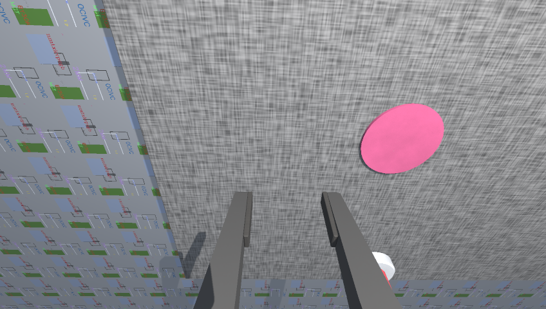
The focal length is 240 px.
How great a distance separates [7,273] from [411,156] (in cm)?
268.9

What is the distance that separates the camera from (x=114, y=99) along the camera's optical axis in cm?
104.2

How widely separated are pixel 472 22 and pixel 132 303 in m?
2.652

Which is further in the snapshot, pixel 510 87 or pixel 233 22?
pixel 510 87

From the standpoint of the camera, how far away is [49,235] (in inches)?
60.49

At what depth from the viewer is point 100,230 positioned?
4.976 feet

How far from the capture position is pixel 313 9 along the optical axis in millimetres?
233

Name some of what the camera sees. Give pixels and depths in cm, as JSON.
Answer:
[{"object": "coaster", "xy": [402, 138], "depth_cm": 31.0}]

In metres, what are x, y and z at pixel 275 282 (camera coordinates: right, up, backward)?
(0.018, -1.000, -1.894)

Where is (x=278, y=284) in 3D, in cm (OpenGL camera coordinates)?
(4.3, -101.6, -190.5)

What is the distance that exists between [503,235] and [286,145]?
17.14 inches

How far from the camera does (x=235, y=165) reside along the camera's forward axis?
33.5cm

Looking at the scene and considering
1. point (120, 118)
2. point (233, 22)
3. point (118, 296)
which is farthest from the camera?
point (118, 296)

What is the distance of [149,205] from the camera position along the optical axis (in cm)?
139.8

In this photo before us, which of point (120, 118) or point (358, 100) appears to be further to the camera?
point (120, 118)

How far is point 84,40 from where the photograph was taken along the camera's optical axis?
91.1 cm

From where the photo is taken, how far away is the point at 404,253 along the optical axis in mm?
456

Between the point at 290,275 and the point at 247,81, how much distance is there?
1.315 feet
